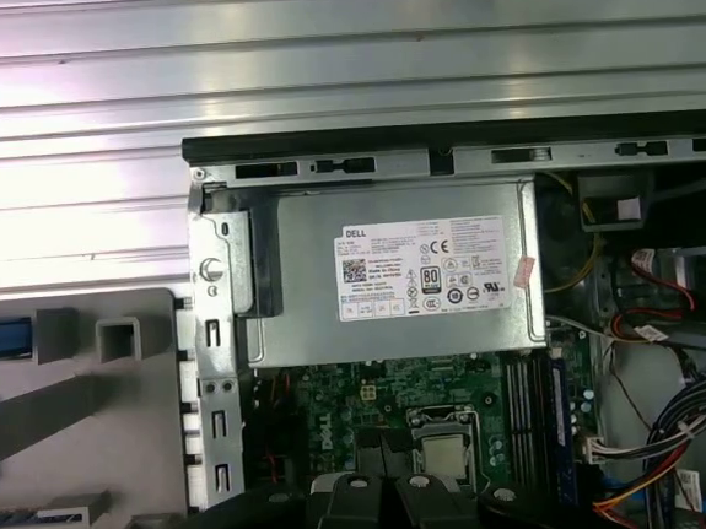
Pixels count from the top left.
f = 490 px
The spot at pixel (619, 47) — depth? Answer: 0.390 metres
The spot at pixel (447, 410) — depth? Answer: 0.356 metres
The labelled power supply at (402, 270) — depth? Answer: 0.220 metres
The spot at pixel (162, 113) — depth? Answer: 0.380 metres
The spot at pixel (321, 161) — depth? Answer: 0.211 metres
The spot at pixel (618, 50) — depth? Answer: 0.390 metres
